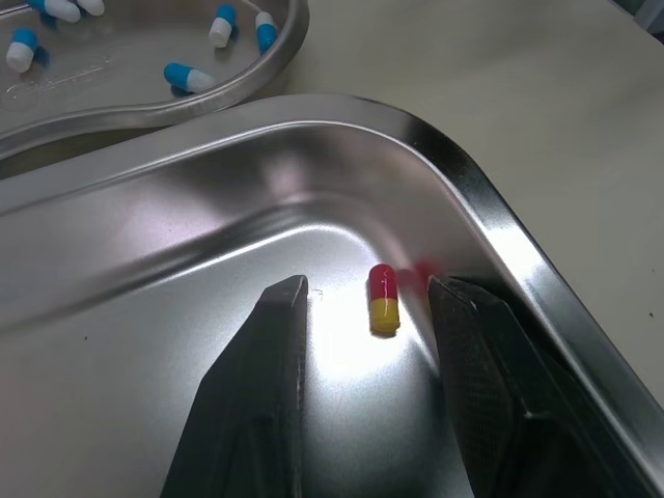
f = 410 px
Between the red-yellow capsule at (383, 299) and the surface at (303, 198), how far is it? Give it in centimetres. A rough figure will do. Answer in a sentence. The surface at (303, 198) and the red-yellow capsule at (383, 299) are 4cm apart.
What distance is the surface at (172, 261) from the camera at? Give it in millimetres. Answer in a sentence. From where the picture was taken, the surface at (172, 261) is about 118mm away.
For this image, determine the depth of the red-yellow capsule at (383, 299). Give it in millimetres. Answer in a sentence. From where the picture was taken, the red-yellow capsule at (383, 299) is about 107mm away.
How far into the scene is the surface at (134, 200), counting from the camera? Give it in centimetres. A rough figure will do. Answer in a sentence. In this image, the depth of the surface at (134, 200) is roughly 10cm.
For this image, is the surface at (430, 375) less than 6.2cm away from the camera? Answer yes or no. No.
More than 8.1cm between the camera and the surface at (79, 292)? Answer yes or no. Yes.
